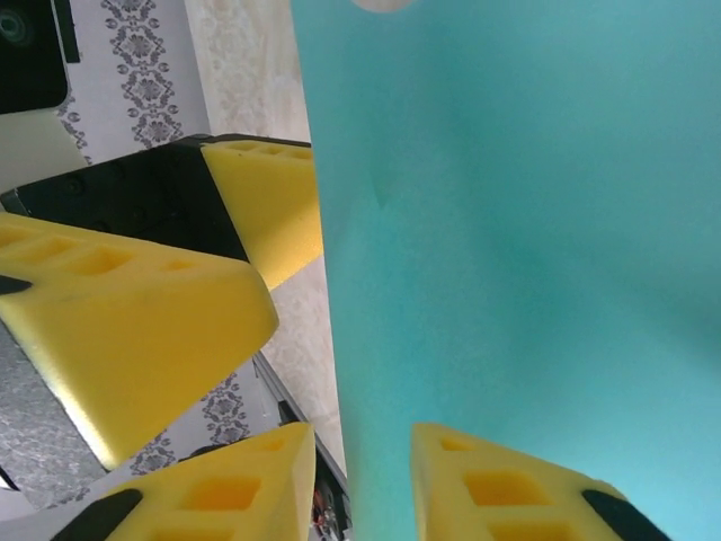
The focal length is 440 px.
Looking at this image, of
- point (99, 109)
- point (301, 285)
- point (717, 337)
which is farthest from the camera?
point (99, 109)

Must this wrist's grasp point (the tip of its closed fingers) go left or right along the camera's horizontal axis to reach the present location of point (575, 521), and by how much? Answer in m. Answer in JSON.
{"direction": "right", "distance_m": 0.027}

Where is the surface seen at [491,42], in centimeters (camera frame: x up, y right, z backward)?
(6.8, 3.8, -12.9)

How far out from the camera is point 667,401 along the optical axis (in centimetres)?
10.5

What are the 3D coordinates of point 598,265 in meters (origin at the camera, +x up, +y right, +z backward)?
(0.003, 0.062, -0.114)

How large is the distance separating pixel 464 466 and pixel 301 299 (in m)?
0.322

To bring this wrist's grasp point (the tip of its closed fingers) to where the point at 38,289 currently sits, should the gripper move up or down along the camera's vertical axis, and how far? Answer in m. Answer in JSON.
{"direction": "up", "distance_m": 0.033}

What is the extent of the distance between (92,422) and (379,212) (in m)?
0.105

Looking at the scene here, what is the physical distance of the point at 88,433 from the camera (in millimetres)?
64

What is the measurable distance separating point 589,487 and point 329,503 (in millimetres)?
418

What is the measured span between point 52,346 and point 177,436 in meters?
0.786

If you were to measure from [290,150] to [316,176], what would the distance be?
19mm

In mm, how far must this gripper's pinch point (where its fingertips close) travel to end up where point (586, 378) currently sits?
72

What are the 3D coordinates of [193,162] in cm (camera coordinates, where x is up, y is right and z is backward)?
(3.6, -5.4, -14.3)

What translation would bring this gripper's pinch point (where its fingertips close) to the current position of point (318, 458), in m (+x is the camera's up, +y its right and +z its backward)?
(-0.146, -0.043, -0.344)

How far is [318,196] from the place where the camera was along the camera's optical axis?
0.441ft

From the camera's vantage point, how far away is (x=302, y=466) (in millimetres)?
78

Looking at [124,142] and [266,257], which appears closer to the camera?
[266,257]

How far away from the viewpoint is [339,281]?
14.6 cm

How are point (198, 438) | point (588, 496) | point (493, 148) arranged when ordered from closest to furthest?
point (588, 496), point (493, 148), point (198, 438)

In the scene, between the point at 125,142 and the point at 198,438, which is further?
the point at 198,438

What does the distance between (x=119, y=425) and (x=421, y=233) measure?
0.363 feet

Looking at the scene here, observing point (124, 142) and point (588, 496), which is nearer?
point (588, 496)

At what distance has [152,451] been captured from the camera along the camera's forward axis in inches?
29.19

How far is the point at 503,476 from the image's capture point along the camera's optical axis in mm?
70

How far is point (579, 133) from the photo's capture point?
11.1 centimetres

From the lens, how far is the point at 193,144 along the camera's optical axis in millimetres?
143
